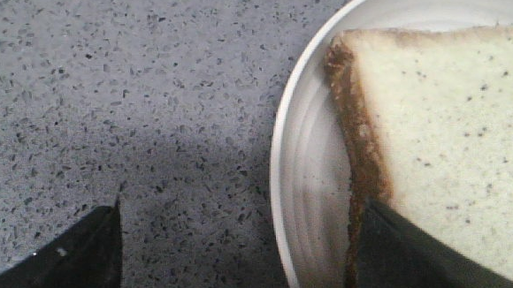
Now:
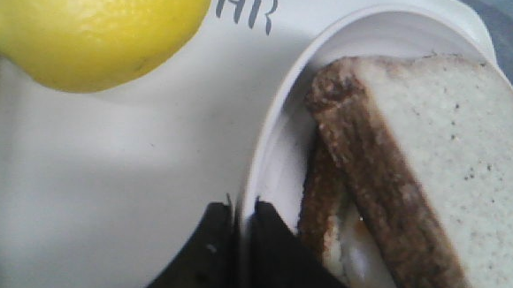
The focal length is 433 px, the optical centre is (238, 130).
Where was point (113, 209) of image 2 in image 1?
out of view
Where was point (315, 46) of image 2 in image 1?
moved
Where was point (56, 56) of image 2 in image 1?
out of view
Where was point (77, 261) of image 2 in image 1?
out of view
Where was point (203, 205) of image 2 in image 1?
out of view
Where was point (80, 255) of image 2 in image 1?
out of view
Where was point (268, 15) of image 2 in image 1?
out of view
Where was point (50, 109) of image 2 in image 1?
out of view
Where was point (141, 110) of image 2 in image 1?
out of view
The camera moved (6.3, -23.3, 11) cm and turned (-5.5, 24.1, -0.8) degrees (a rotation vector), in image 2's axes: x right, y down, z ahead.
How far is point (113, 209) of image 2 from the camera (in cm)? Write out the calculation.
Same point in image 1: out of view, so can't triangulate
Depth ≈ 16.1 cm
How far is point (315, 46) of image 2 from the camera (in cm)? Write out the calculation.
Same point in image 1: it moved, so can't triangulate
Depth ≈ 14.3 cm
